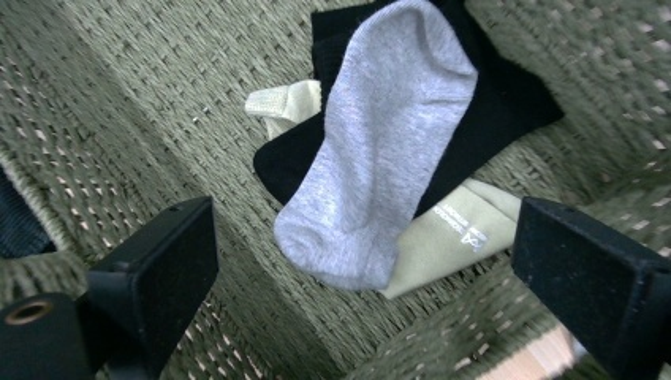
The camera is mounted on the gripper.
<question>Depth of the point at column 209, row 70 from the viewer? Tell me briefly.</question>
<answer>Roughly 22.2 cm from the viewpoint.</answer>
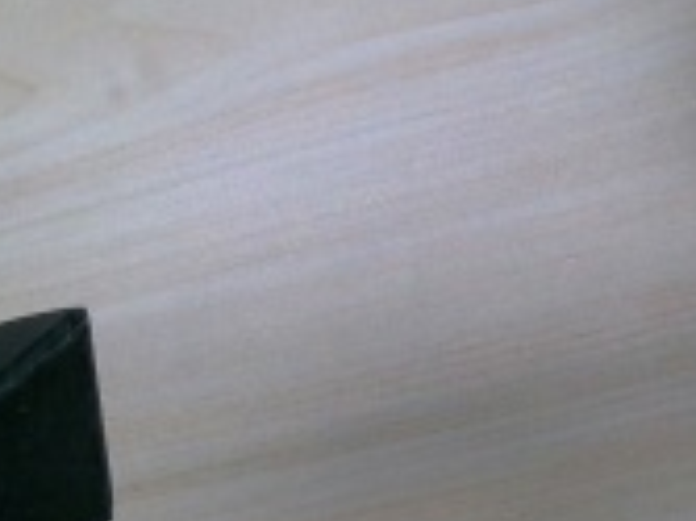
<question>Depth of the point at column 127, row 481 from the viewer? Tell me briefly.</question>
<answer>Roughly 18.9 cm from the viewpoint.</answer>
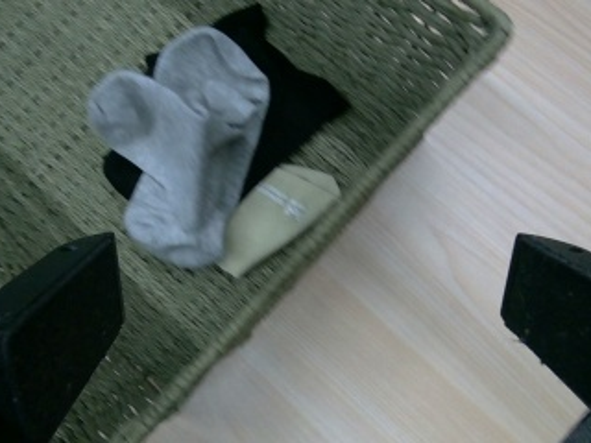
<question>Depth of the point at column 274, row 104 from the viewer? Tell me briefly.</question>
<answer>Roughly 26.6 cm from the viewpoint.</answer>
